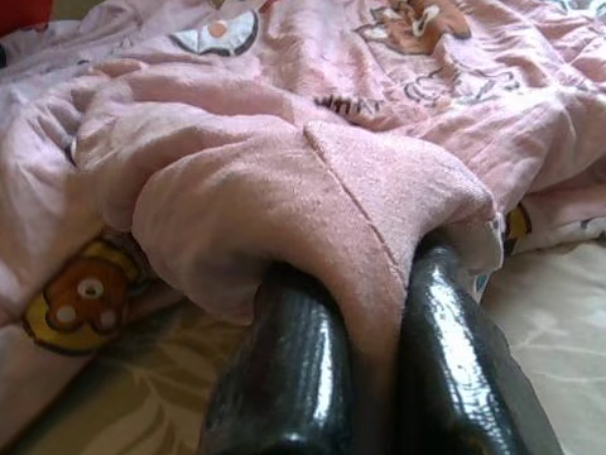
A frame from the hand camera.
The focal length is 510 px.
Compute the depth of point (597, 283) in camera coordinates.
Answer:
13.6 inches
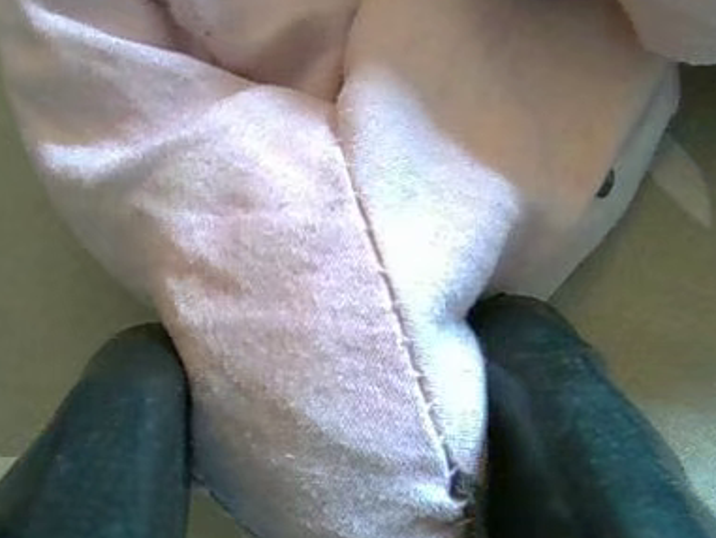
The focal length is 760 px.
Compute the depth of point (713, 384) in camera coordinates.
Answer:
3.8 inches
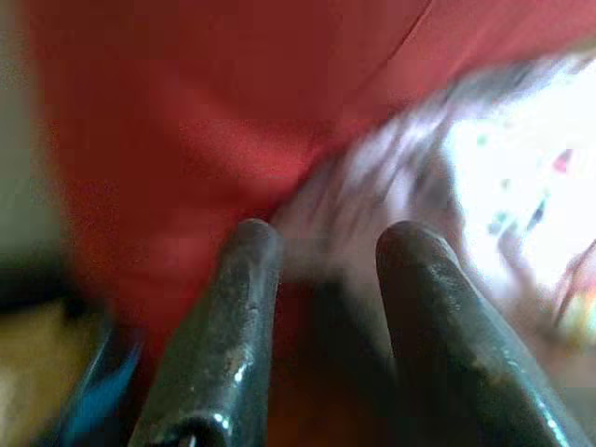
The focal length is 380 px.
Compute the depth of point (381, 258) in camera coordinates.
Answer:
4.0 inches
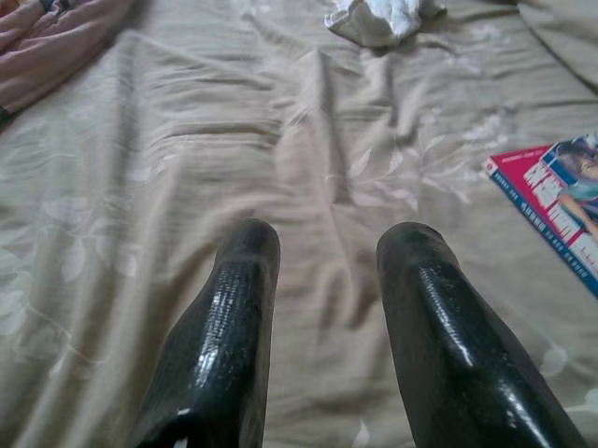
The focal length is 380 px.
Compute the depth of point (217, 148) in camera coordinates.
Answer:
14.8 inches
